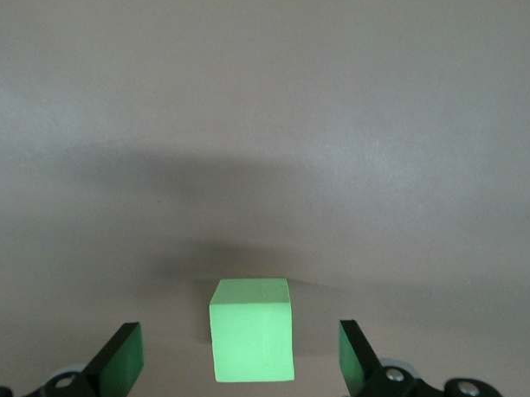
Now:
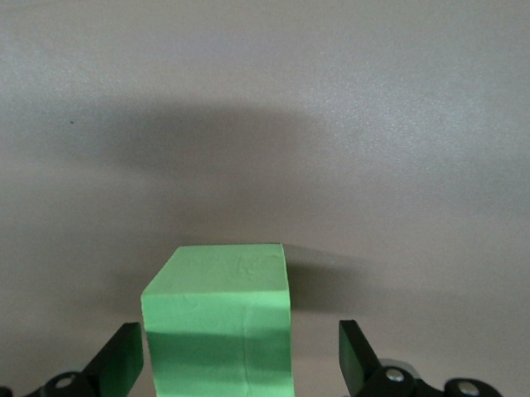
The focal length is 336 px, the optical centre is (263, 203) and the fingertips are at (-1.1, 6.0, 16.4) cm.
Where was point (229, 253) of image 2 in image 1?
[253, 283]
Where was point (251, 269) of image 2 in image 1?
[268, 292]
